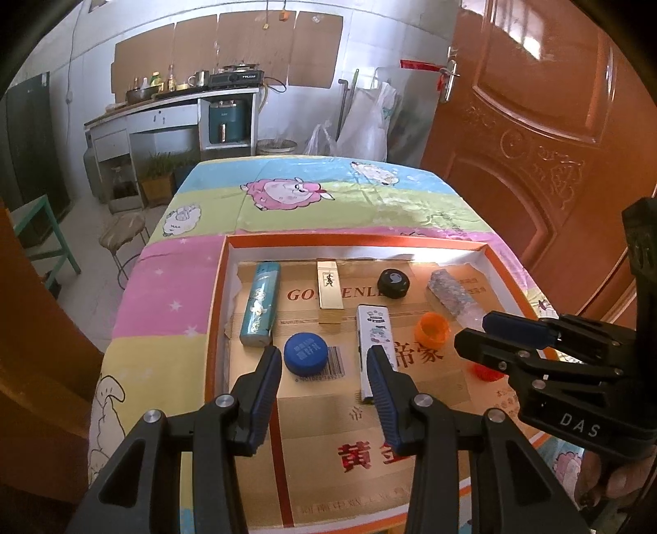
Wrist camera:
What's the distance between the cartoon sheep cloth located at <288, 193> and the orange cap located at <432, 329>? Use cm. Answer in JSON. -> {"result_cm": 26.9}
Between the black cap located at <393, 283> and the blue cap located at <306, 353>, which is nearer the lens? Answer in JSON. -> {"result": "blue cap"}
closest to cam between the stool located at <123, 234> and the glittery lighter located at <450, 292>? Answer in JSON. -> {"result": "glittery lighter"}
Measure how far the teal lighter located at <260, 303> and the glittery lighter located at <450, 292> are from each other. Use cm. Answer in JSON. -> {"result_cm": 16.9}
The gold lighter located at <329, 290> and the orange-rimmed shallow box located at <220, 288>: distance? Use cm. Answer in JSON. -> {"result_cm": 8.5}
